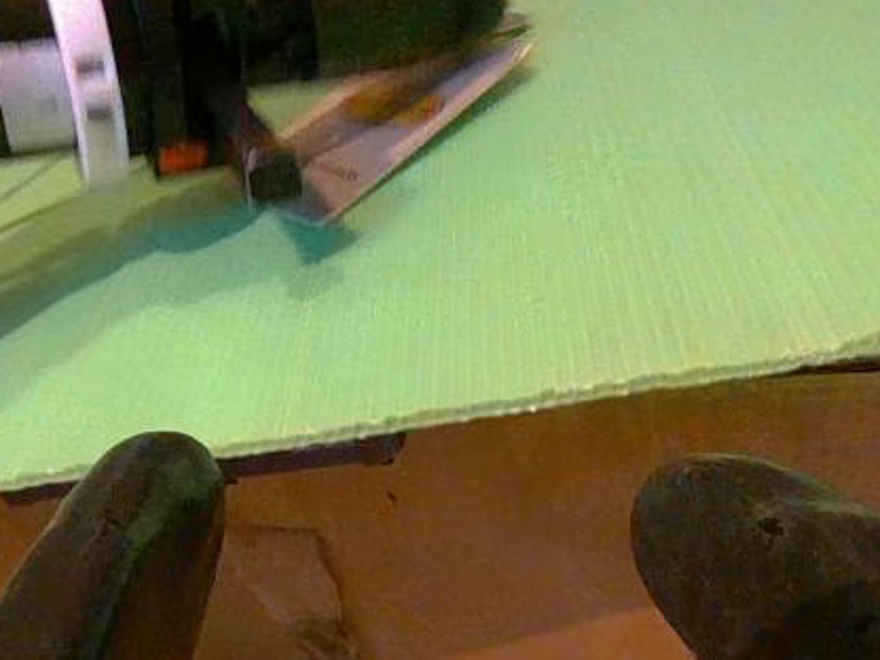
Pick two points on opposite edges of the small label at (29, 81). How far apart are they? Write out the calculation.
Physical size ≈ 2.4 cm
Endpoints: (21, 42), (44, 148)
Size in the image = √((44 − 21)² + (148 − 42)²) = 108 px
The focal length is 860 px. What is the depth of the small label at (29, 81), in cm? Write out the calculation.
Depth = focal length × physical size / size in the image = 860 × 2.4 / 108 = 19.1 cm
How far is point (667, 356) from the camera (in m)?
0.149
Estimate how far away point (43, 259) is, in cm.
25.6
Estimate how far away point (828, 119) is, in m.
0.181
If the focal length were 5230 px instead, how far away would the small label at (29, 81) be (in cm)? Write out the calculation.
Depth = focal length × physical size / size in the image = 5230 × 2.4 / 108 = 116.2 cm
